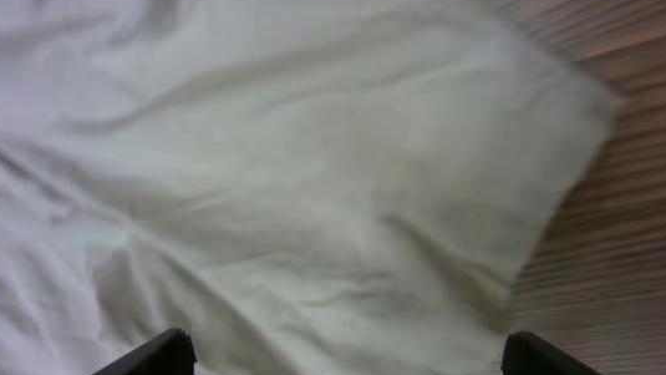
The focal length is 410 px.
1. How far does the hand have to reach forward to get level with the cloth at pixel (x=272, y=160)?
0.160m.
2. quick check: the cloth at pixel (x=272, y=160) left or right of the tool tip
Left.
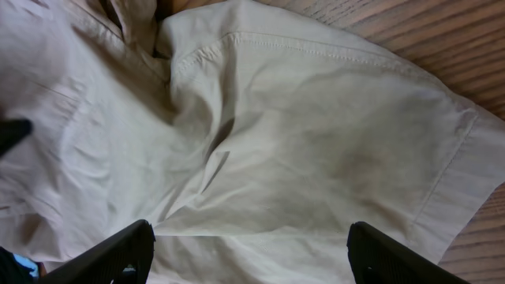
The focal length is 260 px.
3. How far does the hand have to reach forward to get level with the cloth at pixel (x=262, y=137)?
0.092m.
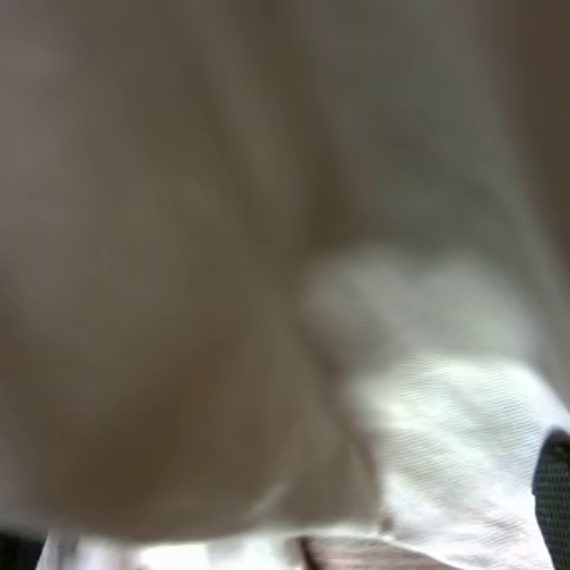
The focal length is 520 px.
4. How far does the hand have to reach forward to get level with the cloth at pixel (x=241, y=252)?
0.007m.
